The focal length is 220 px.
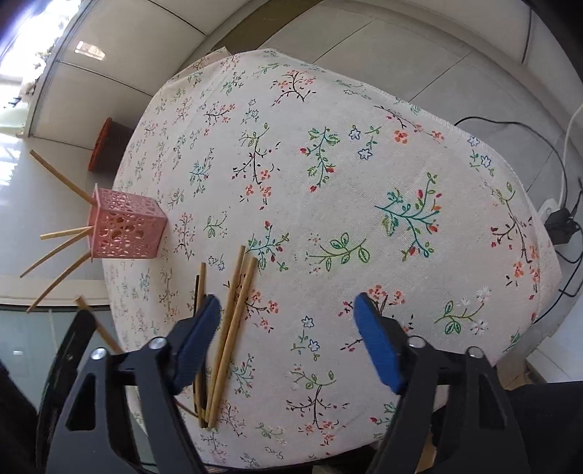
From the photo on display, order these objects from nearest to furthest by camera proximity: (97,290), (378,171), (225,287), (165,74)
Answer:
1. (378,171)
2. (225,287)
3. (97,290)
4. (165,74)

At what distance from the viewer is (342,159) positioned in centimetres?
15.2

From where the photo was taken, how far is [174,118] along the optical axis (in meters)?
0.300

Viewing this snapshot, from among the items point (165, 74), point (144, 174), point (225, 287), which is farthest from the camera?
point (165, 74)

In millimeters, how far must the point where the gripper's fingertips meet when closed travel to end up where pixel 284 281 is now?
42

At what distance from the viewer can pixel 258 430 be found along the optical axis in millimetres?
172

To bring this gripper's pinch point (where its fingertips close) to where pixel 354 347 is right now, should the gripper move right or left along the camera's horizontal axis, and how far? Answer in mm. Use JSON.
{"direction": "right", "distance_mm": 45}

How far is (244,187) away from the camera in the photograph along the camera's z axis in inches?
7.83

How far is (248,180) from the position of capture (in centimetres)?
19.7

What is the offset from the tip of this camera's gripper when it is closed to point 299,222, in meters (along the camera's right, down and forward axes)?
(0.008, -0.050, 0.038)

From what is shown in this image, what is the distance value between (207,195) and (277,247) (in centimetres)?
10.7

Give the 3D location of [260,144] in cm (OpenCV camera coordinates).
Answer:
(-2.5, -8.9, 19.3)

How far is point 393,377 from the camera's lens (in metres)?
0.063

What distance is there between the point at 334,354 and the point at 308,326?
0.095ft

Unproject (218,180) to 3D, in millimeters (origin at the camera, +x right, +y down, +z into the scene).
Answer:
(-71, -62, 218)

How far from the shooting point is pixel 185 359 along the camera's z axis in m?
0.070

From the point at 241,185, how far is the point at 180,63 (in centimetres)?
109.4

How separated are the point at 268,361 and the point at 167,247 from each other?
0.194m

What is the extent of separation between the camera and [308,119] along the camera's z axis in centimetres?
16.9

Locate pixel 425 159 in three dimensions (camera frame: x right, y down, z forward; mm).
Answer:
(91, -54, 121)

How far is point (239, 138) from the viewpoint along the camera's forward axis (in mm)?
209

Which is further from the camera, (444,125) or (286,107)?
(286,107)

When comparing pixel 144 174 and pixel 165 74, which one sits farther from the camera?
pixel 165 74

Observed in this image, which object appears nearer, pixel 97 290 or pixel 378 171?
pixel 378 171

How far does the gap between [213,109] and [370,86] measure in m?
0.191

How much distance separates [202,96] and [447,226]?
33.9 centimetres

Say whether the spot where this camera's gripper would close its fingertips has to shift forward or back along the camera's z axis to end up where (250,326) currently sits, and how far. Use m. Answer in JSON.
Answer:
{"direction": "forward", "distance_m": 0.055}
